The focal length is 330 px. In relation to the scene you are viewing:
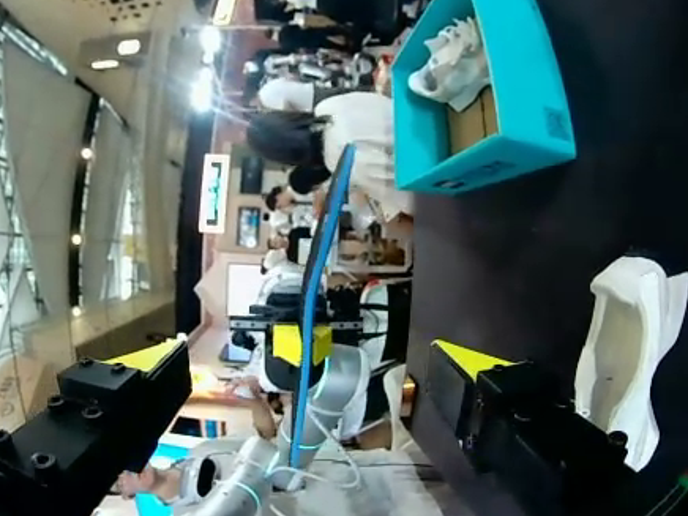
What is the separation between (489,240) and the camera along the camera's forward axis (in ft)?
1.881

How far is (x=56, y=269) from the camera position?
3.932m

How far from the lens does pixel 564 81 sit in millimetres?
343

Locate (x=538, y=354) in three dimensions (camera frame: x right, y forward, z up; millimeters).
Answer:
(294, 424, -149)

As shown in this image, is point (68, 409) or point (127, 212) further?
point (127, 212)

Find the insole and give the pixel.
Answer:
(324,235)

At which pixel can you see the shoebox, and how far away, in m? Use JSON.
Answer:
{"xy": [485, 106], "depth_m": 0.546}

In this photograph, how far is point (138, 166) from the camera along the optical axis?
549.9cm

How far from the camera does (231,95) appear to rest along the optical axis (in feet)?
18.037

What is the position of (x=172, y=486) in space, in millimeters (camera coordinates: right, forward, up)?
(-470, 709, -692)

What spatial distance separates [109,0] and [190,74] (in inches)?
91.08

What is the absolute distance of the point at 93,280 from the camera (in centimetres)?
484.1

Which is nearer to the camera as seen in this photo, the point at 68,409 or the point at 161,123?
the point at 68,409

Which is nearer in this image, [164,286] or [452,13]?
[452,13]

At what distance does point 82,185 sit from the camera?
4.363 metres

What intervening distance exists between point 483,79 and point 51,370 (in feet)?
20.510

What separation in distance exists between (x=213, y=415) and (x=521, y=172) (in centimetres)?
480.2

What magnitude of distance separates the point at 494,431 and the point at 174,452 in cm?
152.1

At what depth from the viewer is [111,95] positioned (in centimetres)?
447.5
